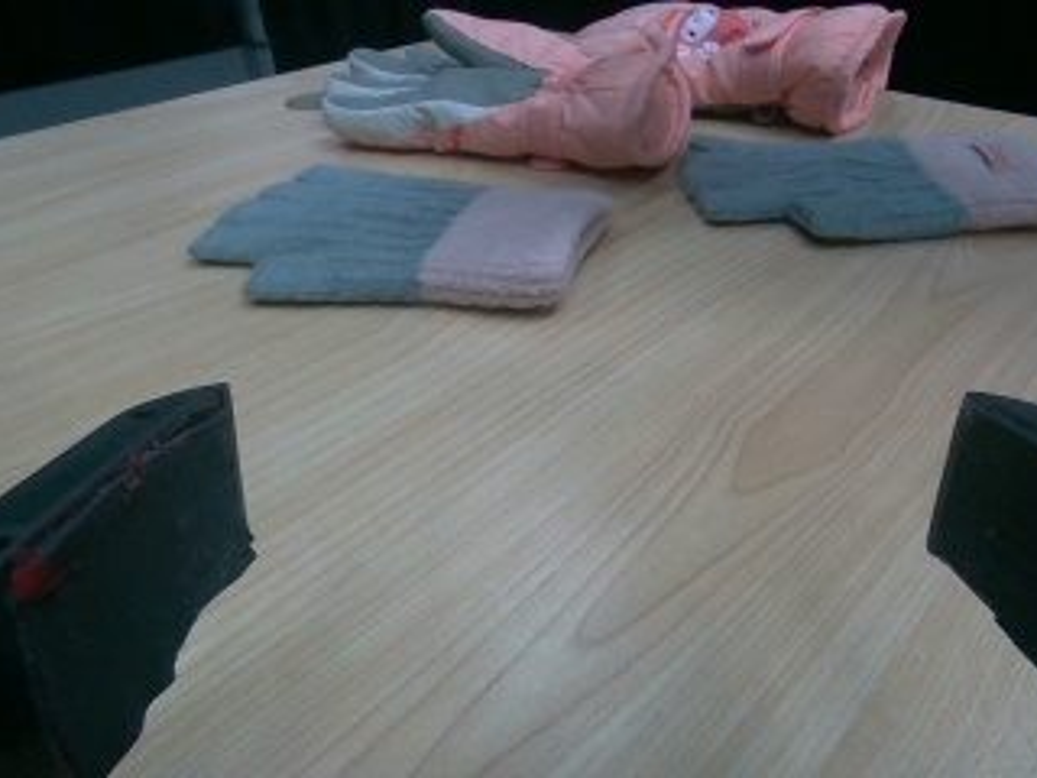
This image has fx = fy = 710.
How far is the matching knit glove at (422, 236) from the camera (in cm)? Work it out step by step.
Actual span: about 15.8 cm
Edge pixels: (206, 230), (595, 241)
Apparent span = sqrt((595 - 206)^2 + (241 - 230)^2) = 389 px
Distance from the camera = focal length * actual span / apparent span = 710 * 15.8 / 389 = 28.8 cm
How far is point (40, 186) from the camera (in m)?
0.357
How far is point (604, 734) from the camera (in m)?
0.129
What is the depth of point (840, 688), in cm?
13.4
